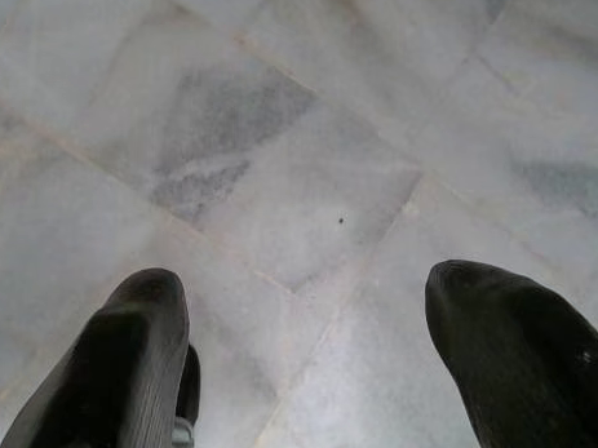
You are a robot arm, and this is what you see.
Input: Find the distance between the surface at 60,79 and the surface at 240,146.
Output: 25.6 centimeters
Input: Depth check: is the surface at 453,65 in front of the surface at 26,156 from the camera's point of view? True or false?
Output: False
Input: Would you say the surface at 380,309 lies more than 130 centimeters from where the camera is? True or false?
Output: False
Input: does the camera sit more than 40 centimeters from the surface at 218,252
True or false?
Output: True
